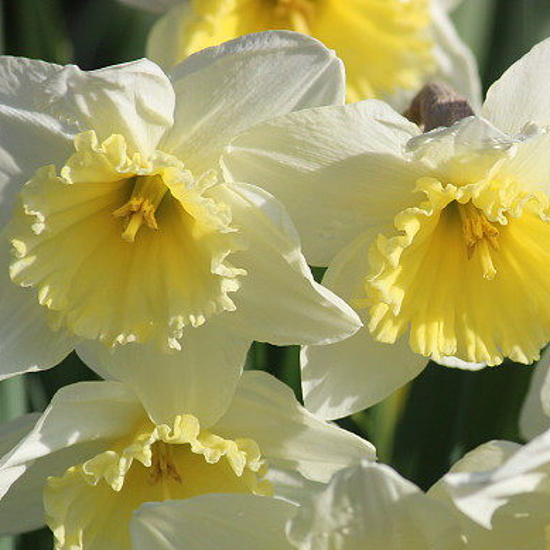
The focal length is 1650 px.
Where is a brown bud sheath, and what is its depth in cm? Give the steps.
Location: (437, 108)
Endpoints: (405, 113), (470, 105)
Span in the image = √((470 − 405)² + (113 − 105)²) = 65 px
Actual span ≈ 1.2 cm
Depth = focal length × actual span / span in the image = 1650 × 1.2 / 65 = 30.5 cm
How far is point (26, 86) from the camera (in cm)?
29.0
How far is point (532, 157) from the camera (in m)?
0.308
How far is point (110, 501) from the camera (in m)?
0.308
